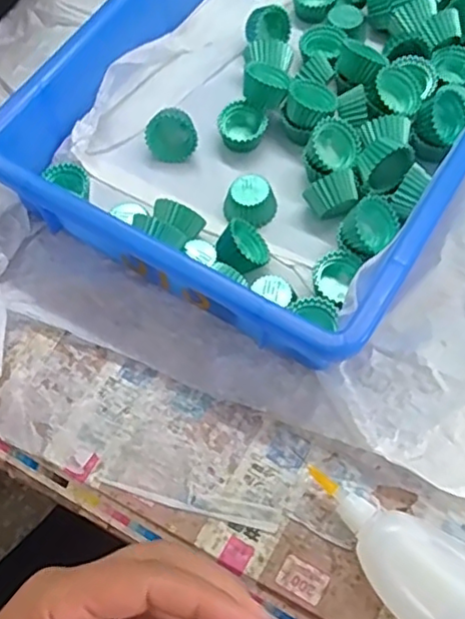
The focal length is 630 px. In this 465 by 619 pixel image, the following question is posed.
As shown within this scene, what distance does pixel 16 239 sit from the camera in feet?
1.292

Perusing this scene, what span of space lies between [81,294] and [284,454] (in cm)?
15.4

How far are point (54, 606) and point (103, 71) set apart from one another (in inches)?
12.75

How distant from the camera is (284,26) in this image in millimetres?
459

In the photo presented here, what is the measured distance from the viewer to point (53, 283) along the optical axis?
0.382 meters

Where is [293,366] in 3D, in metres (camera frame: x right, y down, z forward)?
(0.035, 0.033, 0.360)

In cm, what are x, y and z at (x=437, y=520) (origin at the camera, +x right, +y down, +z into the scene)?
(10.6, 11.0, 32.1)

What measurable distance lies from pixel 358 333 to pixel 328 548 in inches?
4.40

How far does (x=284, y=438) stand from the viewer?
341 millimetres

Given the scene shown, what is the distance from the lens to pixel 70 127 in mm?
405

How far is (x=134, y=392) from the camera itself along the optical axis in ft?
1.158

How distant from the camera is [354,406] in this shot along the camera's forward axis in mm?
336

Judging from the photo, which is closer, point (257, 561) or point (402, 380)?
point (257, 561)

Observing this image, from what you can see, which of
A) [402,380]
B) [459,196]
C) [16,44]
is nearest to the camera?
[402,380]

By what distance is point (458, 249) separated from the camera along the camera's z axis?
386 mm

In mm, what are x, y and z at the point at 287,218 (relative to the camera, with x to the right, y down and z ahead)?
(34, -56, 403)

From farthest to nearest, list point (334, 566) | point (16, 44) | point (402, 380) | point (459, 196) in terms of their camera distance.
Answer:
point (16, 44), point (459, 196), point (402, 380), point (334, 566)

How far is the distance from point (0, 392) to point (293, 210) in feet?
0.688

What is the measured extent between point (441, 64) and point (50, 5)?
0.285m

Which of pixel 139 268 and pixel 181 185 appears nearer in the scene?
pixel 139 268

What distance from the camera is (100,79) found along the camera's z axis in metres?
0.413

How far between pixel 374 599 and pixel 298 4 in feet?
1.334
